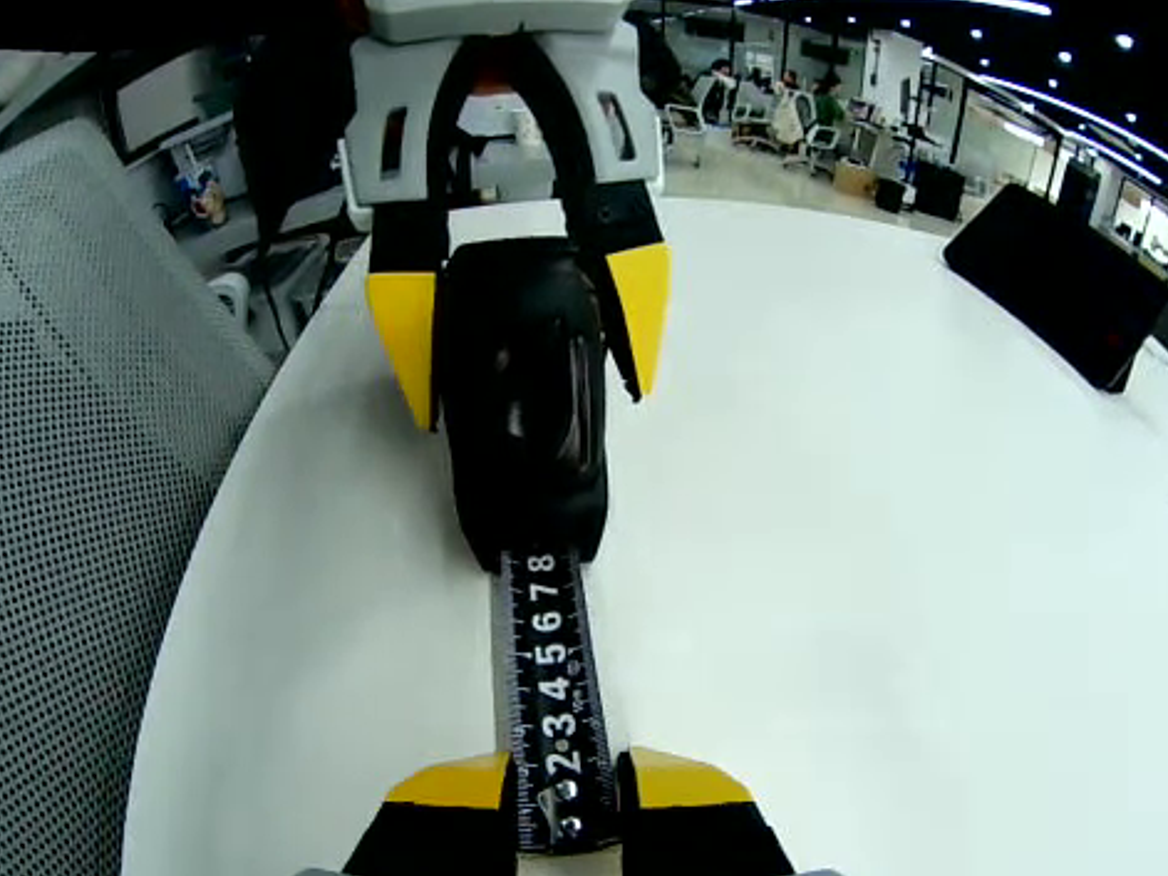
A grasp on the tape measure at <551, 681> requires a jaw opening of about 24 millimeters.
